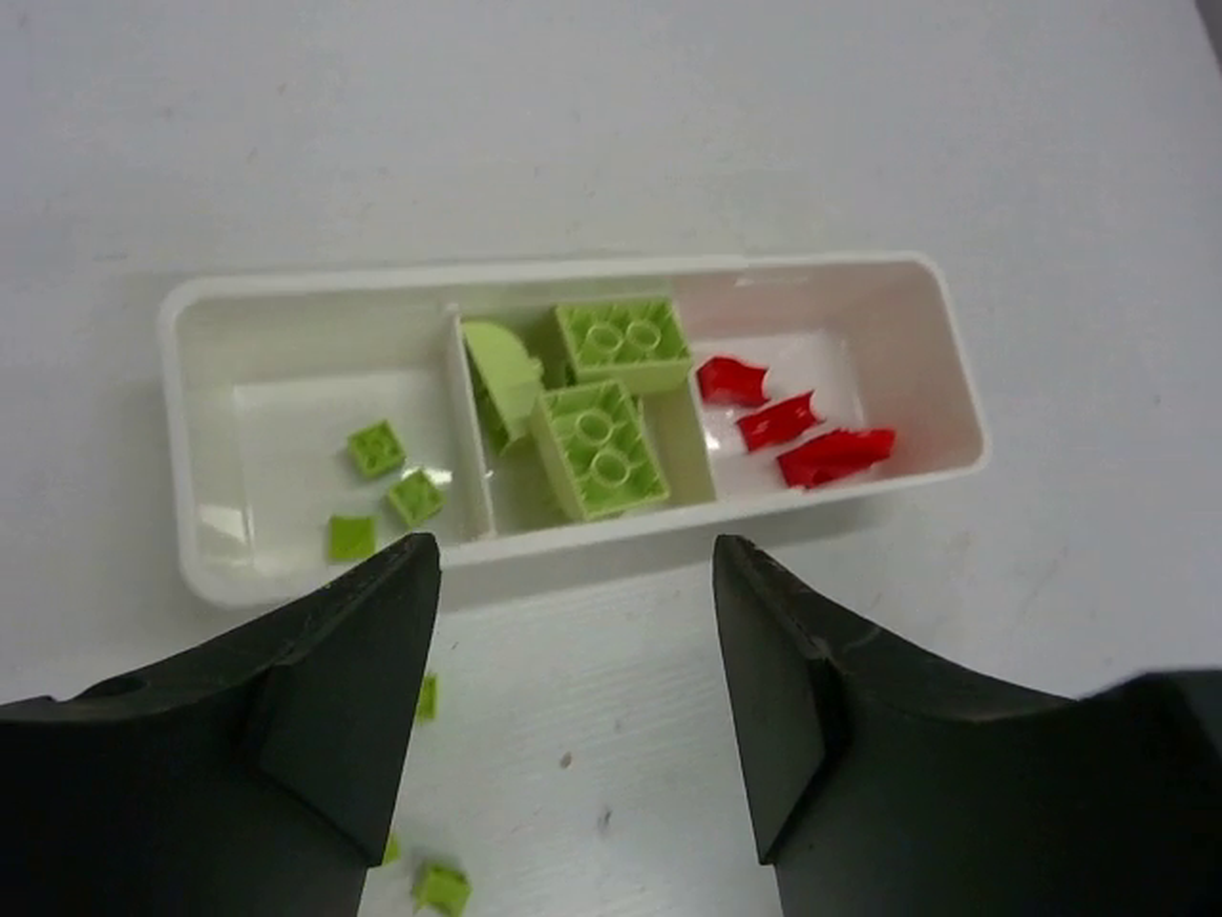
Input: Which item is bigger in physical size, the small lime-green lego at (375, 449) or the long shallow white plastic tray at (281, 363)?
Output: the long shallow white plastic tray
Input: Should the long shallow white plastic tray at (281, 363) go down or up in the frame in order to reach the small green brick at (417, 501)?
Output: down
Input: Which way, up or down in the image, would the small lime-green brick at (354, 543) have to slide to end up at the long shallow white plastic tray at (281, 363)?
Output: up
Input: Which way does the small lime-green lego at (375, 449) need to move, left or right, to be horizontally centred in the photo?
Output: right
